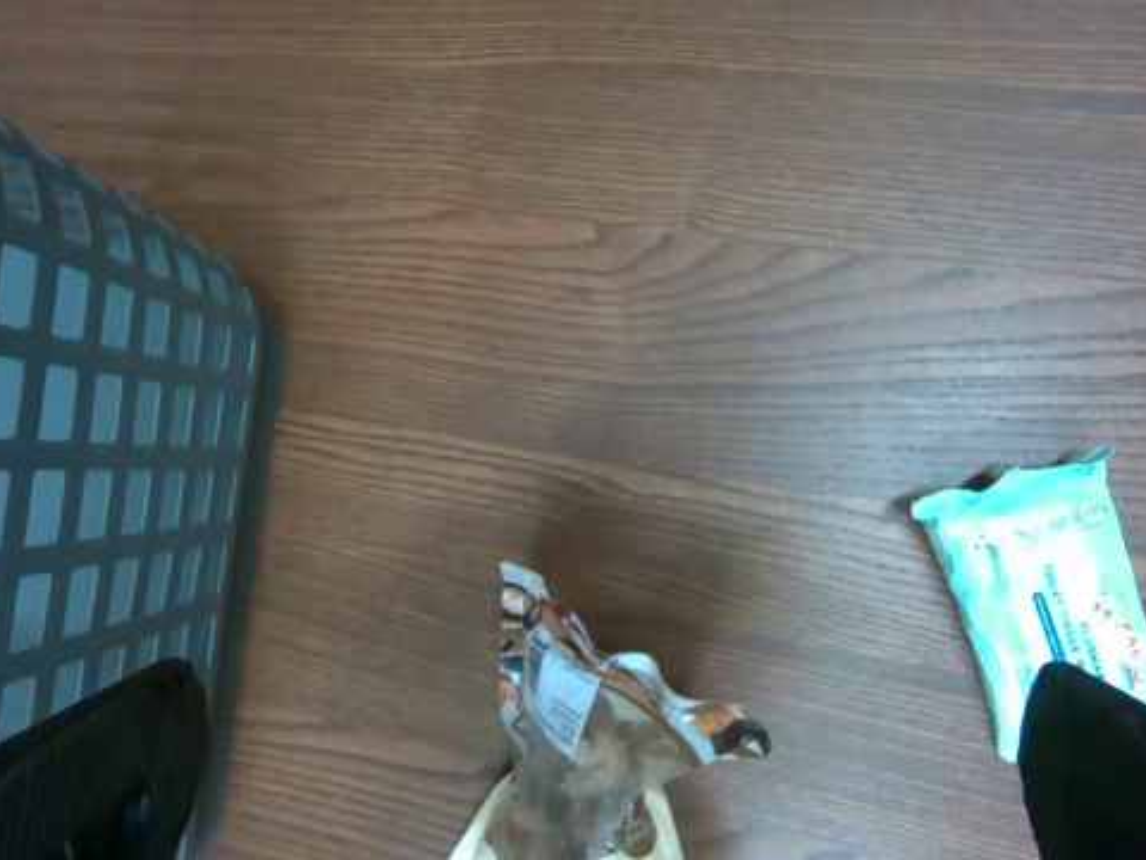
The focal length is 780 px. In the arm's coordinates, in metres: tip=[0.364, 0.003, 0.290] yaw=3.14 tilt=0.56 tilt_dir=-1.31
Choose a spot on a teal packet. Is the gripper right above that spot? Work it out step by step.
Teal packet: pixel (1025, 536)
Going straight down, the gripper lands at: (697, 552)
Gap right in the image ~ 0.139 m
Gap up in the image ~ 0.011 m
Image right, in the arm's axes = (cos(yaw), sin(yaw)) = (cos(3.14), sin(3.14)) = (-1.000, 0.002)
Image up, in the arm's axes = (-sin(yaw), cos(yaw)) = (-0.002, -1.000)
Move = gap right * image right + gap up * image up = 0.139 * (-1.000, 0.002) + 0.011 * (-0.002, -1.000) = (-0.139, -0.011) m
Target = tip + move = (0.364, 0.003) + (-0.139, -0.011) = (0.225, -0.008) m
Distance to move = sqrt((-0.139)**2 + (-0.011)**2) = 0.139 m
Lined up (within 0.02 m)? 0.139 >= 0.02, so no
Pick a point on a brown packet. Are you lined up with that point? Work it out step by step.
Brown packet: pixel (590, 808)
Going straight down, the gripper lands at: (697, 552)
Gap right in the image ~ -0.040 m
Gap up in the image ~ -0.099 m
Image right, in the arm's axes = (cos(yaw), sin(yaw)) = (cos(3.14), sin(3.14)) = (-1.000, 0.002)
Image up, in the arm's axes = (-sin(yaw), cos(yaw)) = (-0.002, -1.000)
Move = gap right * image right + gap up * image up = -0.040 * (-1.000, 0.002) + (-0.099) * (-0.002, -1.000) = (0.040, 0.099) m
Target = tip + move = (0.364, 0.003) + (0.040, 0.099) = (0.404, 0.102) m
Distance to move = sqrt(0.040**2 + 0.099**2) = 0.107 m
Lined up (within 0.02 m)? 0.107 >= 0.02, so no
